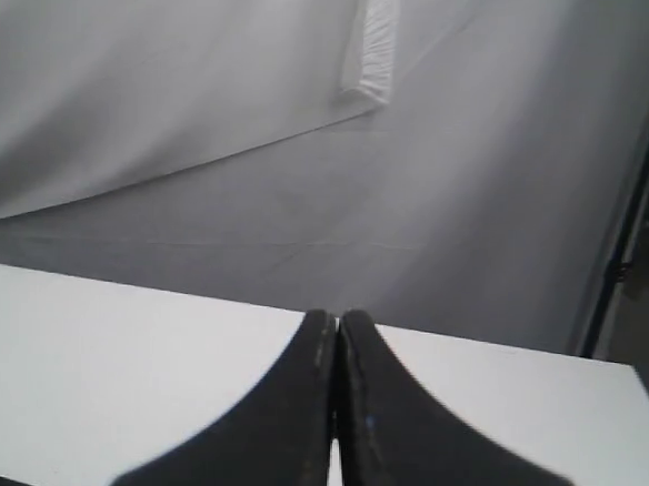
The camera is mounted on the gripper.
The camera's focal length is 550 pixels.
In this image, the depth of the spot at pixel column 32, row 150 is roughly 110.7 cm.
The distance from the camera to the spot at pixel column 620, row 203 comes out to 98.0 cm.
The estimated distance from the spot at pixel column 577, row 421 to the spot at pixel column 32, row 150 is 106.5 cm.
